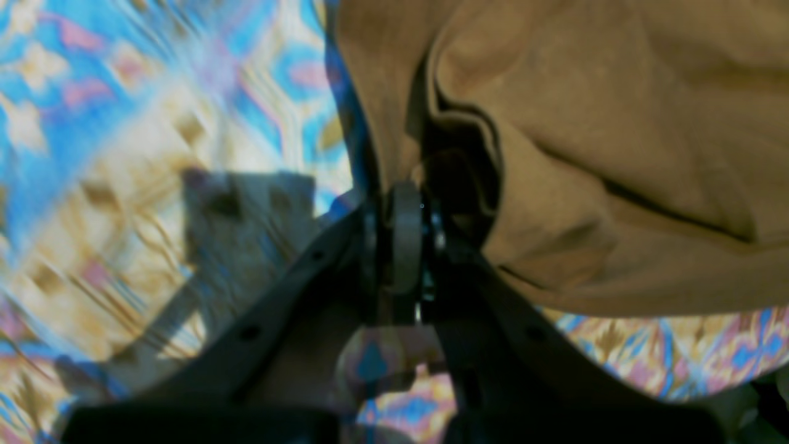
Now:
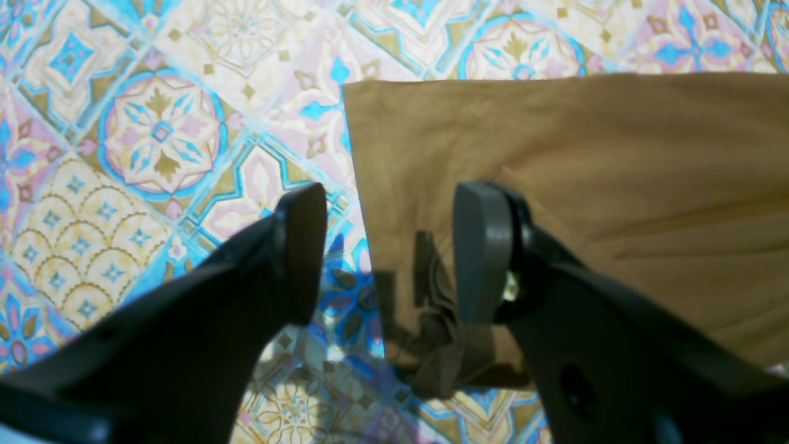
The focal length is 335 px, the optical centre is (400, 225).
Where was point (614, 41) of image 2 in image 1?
out of view
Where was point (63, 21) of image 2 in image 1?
out of view
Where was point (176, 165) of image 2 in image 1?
out of view
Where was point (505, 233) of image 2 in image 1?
moved
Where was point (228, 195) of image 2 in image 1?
out of view
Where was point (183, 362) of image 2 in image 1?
on the gripper
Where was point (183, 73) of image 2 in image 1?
out of view
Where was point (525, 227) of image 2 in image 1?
on the gripper
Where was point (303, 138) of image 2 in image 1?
out of view
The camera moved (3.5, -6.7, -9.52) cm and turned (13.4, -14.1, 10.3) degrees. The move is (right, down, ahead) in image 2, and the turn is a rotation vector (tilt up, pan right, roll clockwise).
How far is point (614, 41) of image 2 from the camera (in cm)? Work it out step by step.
Same point in image 1: out of view, so can't triangulate
Depth by eye ~ 22.9 cm
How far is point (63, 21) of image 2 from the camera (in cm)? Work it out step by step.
Same point in image 1: out of view, so can't triangulate
Depth by eye ~ 23.2 cm
